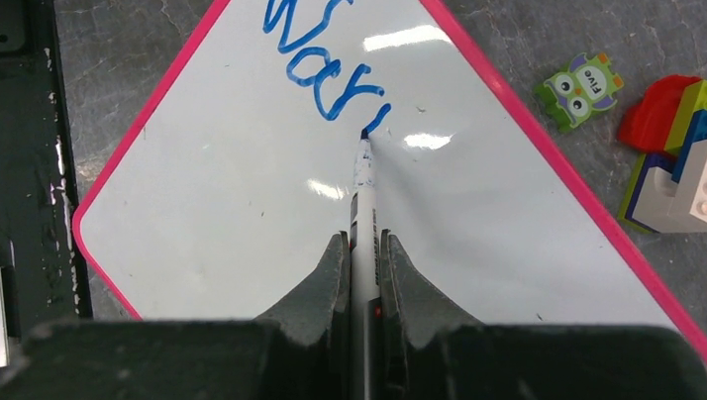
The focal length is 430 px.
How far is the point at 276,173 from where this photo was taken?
0.688 ft

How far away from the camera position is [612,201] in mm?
373

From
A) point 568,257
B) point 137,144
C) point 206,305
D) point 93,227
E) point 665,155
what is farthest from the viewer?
point 665,155

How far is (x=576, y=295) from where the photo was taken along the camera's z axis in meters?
0.169

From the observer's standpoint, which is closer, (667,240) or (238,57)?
(238,57)

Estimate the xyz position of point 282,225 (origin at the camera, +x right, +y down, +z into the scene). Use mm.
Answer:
(-35, 13, 219)

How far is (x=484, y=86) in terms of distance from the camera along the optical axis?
158mm

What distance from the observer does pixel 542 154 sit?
0.517 ft

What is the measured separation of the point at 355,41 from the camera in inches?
6.80

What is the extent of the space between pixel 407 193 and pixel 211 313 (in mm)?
152

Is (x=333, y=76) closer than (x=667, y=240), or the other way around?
(x=333, y=76)

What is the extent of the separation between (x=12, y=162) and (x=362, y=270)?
13.29 inches

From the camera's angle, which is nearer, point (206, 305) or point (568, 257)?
point (568, 257)

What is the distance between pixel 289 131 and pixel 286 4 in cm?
5.4

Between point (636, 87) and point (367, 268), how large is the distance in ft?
1.322

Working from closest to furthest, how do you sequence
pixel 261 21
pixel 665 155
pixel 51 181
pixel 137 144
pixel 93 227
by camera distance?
pixel 261 21 < pixel 137 144 < pixel 93 227 < pixel 51 181 < pixel 665 155

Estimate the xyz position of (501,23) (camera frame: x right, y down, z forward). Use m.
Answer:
(0.134, -0.159, 0.377)

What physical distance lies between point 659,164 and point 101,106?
45.9cm

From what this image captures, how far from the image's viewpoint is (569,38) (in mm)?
383

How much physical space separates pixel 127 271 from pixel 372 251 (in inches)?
8.98

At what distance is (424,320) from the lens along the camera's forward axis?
7.5 cm

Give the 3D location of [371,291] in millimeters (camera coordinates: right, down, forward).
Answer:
(4, 20, 92)

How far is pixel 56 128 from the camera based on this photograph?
0.330 m
